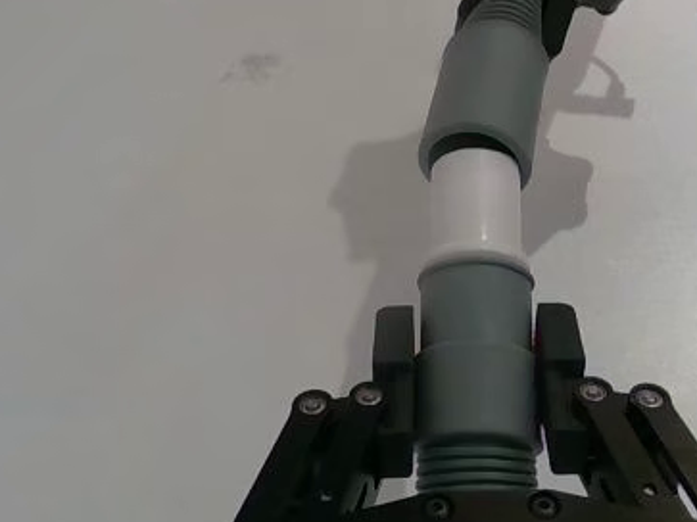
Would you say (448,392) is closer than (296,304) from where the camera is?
Yes

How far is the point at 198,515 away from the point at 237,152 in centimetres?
15.6

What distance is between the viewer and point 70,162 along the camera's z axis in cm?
33.5

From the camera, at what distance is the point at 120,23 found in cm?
39.4

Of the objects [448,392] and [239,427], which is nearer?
[448,392]

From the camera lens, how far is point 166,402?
0.261 m

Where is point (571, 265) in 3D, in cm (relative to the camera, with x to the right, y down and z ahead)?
(8.2, 0.2, 26.9)

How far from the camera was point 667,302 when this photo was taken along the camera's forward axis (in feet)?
0.848

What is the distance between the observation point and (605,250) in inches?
10.69

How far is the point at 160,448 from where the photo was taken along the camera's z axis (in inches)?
9.87

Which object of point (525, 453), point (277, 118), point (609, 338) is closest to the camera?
point (525, 453)

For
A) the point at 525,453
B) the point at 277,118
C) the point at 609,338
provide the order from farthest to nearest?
1. the point at 277,118
2. the point at 609,338
3. the point at 525,453

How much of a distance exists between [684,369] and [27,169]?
27.2 centimetres

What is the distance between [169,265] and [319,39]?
0.145 m

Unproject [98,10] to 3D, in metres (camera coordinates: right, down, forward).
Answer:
(-0.126, -0.129, 0.403)

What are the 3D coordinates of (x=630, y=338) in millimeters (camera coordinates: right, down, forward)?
(98, 27, 252)

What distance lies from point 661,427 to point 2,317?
0.234 meters

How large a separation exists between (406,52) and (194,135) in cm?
10.7

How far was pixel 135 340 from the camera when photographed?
0.277m

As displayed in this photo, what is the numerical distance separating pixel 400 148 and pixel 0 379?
173 mm

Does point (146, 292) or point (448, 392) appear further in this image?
point (146, 292)

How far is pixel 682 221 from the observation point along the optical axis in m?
0.276

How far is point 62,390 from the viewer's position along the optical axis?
266mm
